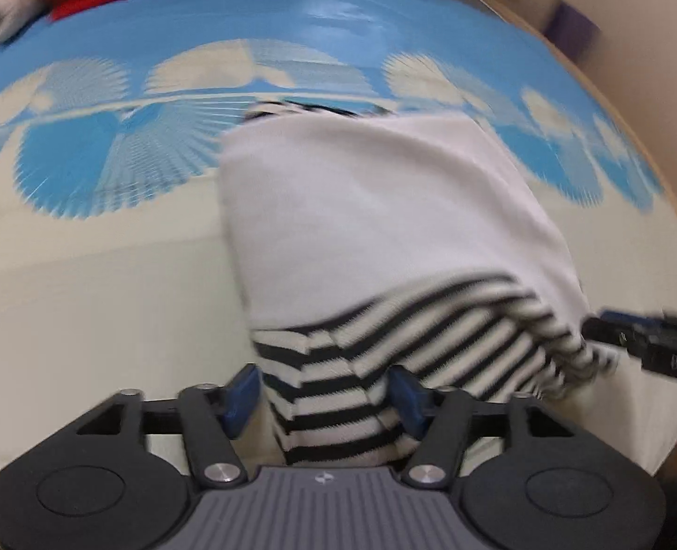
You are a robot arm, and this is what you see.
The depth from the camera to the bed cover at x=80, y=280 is 183 mm.
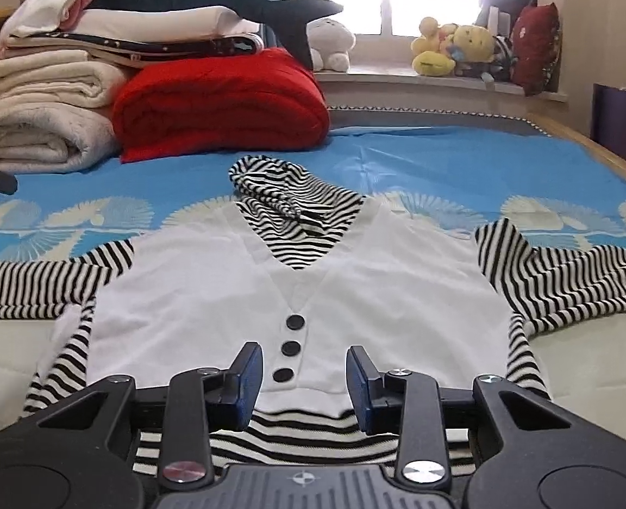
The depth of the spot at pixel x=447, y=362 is 359 mm.
